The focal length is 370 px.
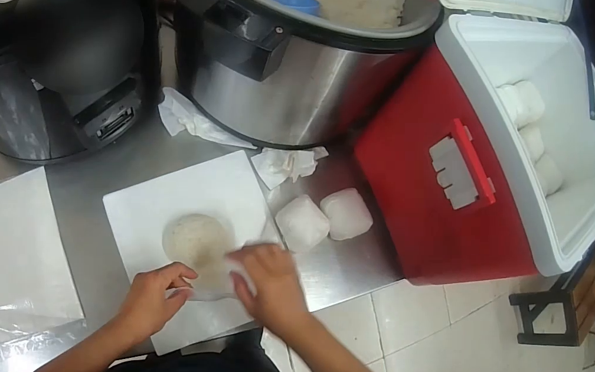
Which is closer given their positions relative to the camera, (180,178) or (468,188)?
(468,188)

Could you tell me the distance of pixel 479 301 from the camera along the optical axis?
162.7 cm

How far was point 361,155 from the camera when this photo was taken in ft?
2.152

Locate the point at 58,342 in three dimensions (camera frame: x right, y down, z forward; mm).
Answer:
(-355, 241, 432)

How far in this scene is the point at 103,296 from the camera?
1.575 feet

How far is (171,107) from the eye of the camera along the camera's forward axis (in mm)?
548

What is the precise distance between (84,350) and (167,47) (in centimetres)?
57.4

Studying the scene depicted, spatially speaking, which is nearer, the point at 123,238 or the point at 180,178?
the point at 123,238

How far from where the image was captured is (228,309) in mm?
533

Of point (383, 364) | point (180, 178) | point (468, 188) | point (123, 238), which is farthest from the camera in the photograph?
point (383, 364)

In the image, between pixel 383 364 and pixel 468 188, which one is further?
pixel 383 364

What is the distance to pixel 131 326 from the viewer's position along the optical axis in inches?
14.10

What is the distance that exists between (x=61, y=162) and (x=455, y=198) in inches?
23.72

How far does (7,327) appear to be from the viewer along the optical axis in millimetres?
402

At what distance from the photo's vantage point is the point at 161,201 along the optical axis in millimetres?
560

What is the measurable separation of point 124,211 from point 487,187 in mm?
522

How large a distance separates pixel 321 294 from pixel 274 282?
223 mm

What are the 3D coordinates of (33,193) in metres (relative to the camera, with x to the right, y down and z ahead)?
(-0.428, 0.004, 0.485)

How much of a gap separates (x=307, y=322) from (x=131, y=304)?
206mm

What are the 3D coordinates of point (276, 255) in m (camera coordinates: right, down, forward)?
(-0.024, 0.082, 0.430)

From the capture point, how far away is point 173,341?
1.603 feet

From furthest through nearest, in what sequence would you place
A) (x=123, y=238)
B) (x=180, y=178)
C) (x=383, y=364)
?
(x=383, y=364), (x=180, y=178), (x=123, y=238)

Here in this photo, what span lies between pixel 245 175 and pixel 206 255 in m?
0.164
